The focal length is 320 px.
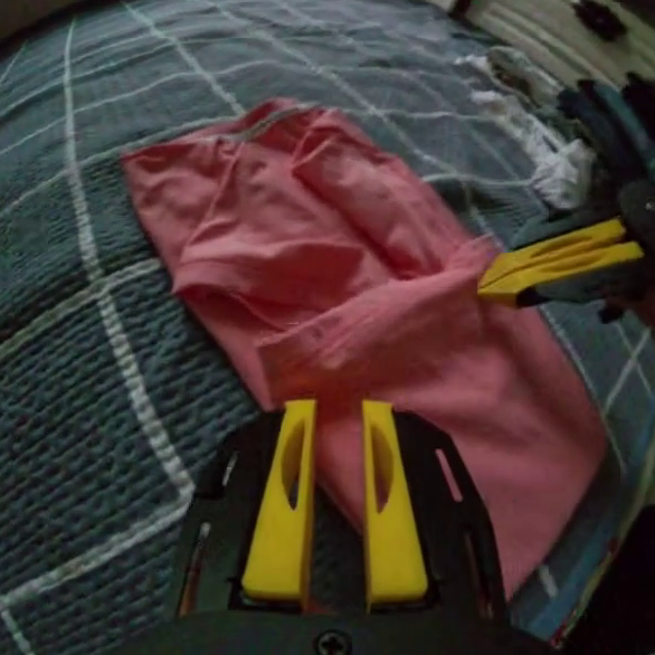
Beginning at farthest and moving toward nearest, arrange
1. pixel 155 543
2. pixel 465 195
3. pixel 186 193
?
pixel 465 195 > pixel 186 193 > pixel 155 543

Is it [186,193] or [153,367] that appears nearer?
[153,367]

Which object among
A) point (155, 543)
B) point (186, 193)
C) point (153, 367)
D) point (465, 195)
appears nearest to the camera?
point (155, 543)

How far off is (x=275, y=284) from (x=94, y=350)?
121 mm

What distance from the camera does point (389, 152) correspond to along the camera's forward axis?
1.107 feet

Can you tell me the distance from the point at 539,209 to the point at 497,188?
0.08 m

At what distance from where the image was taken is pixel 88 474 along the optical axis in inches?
5.30

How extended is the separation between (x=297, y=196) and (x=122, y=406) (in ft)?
0.62

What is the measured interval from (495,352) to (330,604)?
204mm

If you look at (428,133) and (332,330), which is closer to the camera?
(332,330)

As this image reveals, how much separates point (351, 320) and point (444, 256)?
0.355 ft

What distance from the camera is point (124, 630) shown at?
0.10 m

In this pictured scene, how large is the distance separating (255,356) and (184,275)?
0.224 feet

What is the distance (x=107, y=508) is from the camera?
12.9 centimetres

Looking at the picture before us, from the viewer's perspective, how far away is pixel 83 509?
0.12 metres

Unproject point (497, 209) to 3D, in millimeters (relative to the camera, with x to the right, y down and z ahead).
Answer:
(203, -154, 348)

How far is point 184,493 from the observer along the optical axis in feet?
0.47

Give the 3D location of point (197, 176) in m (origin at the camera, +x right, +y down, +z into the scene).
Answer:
(-0.103, -0.127, 0.236)

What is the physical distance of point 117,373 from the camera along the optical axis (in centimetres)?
16.4

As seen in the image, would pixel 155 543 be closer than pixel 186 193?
Yes

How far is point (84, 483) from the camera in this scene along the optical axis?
5.18 inches

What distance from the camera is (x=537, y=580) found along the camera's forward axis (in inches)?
6.31

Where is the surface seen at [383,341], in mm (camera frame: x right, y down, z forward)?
(33, 8, 184)
